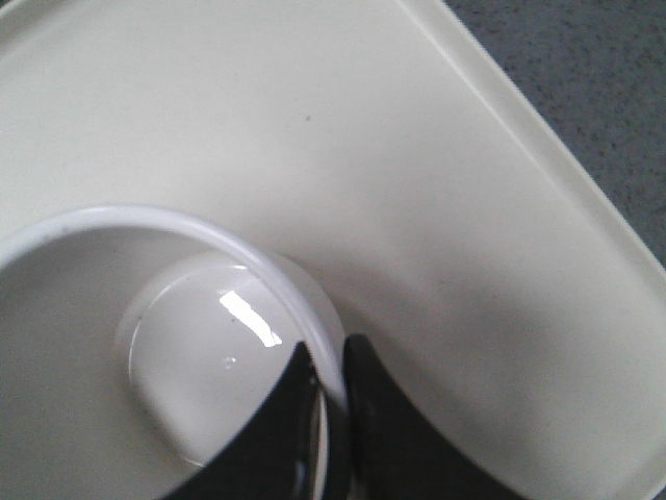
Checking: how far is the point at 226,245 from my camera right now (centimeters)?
Approx. 10.5 centimeters.
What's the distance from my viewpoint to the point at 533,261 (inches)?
Approx. 8.5 inches.
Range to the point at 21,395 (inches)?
Approx. 5.1 inches.
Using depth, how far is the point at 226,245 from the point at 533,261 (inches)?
Approx. 6.1 inches.
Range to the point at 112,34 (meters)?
Approx. 0.204 meters.
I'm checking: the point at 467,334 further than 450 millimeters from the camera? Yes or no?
No.
